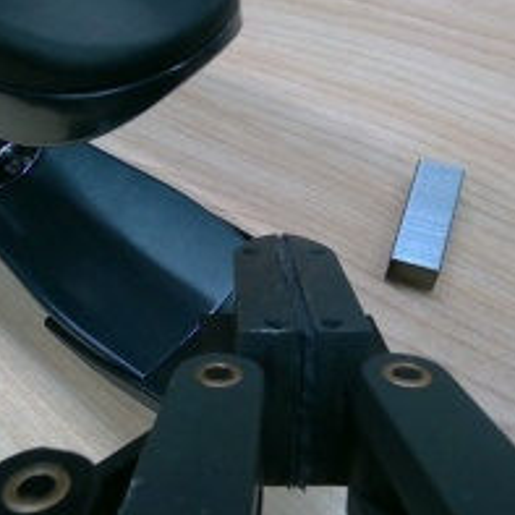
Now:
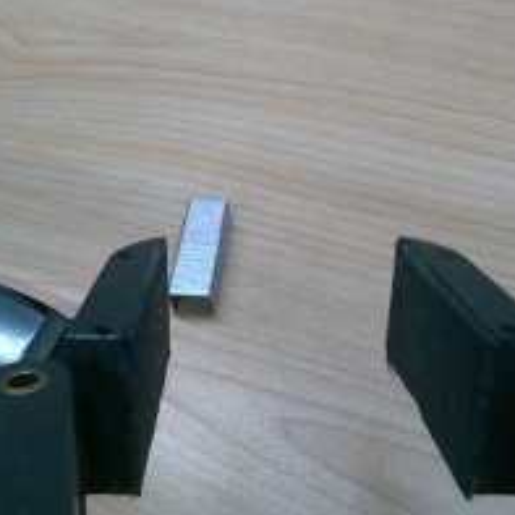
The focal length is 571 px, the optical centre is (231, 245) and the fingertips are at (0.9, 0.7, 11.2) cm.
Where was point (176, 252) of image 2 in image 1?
[401, 214]
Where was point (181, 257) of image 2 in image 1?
[408, 220]
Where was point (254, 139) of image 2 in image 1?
[489, 106]
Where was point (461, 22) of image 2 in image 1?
out of view
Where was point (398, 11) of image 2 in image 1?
out of view
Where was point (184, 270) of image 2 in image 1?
[411, 236]
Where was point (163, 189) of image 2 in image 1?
[379, 141]
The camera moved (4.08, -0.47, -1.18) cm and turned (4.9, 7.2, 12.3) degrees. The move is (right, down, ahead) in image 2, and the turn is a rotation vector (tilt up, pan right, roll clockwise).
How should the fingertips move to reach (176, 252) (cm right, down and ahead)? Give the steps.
Match in image 1: (401, 214)
Lens distortion: small
With the camera's turn undone = (401, 214) rotated by (-4.9, -7.2, -12.3) degrees = (320, 236)
Parallax in x = 320 - 176 = 144 px
Pixels from centre = 320 - 231 = 89 px
Depth = (focal length * move right - pixels from centre * move ahead) / parallax = (571 * 4.08 - 89 * (-1.18)) / 144 = (2329.68 - (-105.02)) / 144 = 2434.7 / 144 = 16.9 cm
Right of the camera = (x - centre x) * depth / focal length = (176 - 231) * 16.9 / 571 = -1.6 cm
Down from the camera = (y - centre y) * depth / focal length = (252 - 245) * 16.9 / 571 = 0.2 cm
Offset = (right, down, depth) - fingertips = (-1.6, 0.2, 16.9) - (0.9, 0.7, 11.2) = (-2.5, -0.5, 5.7) cm
Would the fingertips close on that exact spot? no
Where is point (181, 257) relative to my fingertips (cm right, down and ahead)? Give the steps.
Match in image 1: (408, 220)
Lens distortion: small
With the camera's turn undone = (408, 220) rotated by (-4.9, -7.2, -12.3) degrees = (328, 240)
Parallax in x = 328 - 181 = 147 px
Pixels from centre = 328 - 231 = 97 px
Depth = (focal length * move right - pixels from centre * move ahead) / parallax = (571 * 4.08 - 97 * (-1.18)) / 147 = (2329.68 - (-114.46)) / 147 = 2444.14 / 147 = 16.6 cm
Right of the camera = (x - centre x) * depth / focal length = (181 - 231) * 16.6 / 571 = -1.5 cm
Down from the camera = (y - centre y) * depth / focal length = (257 - 245) * 16.6 / 571 = 0.3 cm
Offset = (right, down, depth) - fingertips = (-1.5, 0.3, 16.6) - (0.9, 0.7, 11.2) = (-2.4, -0.4, 5.4) cm
Would the fingertips close on that exact spot? no
